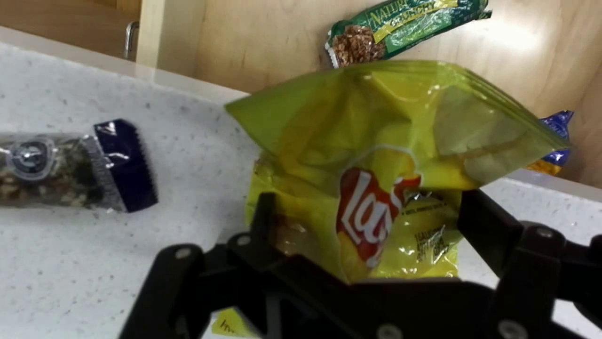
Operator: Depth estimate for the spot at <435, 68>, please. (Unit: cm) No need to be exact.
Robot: 12
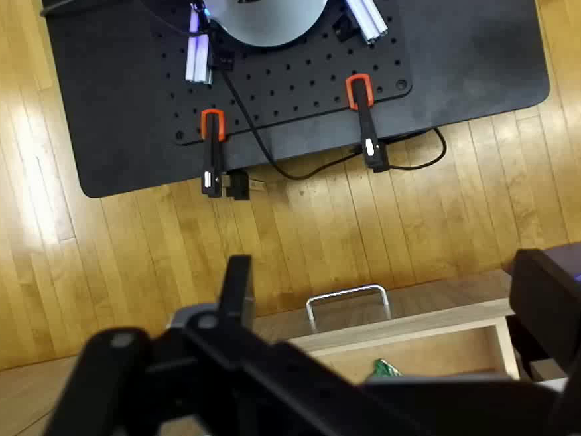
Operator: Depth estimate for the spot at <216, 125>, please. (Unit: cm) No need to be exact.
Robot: 59
